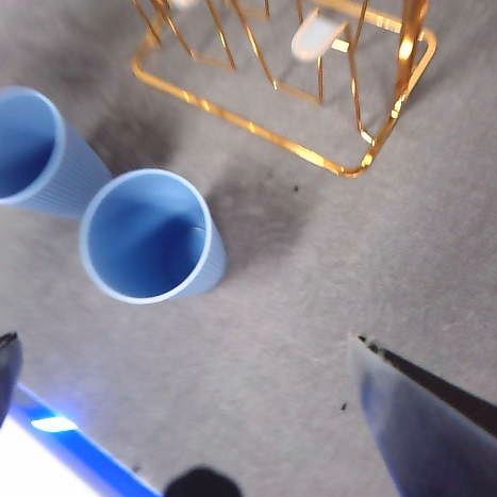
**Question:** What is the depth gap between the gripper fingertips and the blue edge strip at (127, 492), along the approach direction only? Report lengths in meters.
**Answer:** Around 0.163 m

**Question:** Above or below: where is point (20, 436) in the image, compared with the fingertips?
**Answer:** Below

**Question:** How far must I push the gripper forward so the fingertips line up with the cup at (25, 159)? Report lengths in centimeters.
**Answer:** Around 27.5 cm

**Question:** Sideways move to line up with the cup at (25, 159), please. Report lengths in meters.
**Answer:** Left: 0.137 m

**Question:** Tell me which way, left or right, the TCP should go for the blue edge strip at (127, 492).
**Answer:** Left

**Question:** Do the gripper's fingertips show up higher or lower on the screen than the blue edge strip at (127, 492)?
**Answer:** Higher

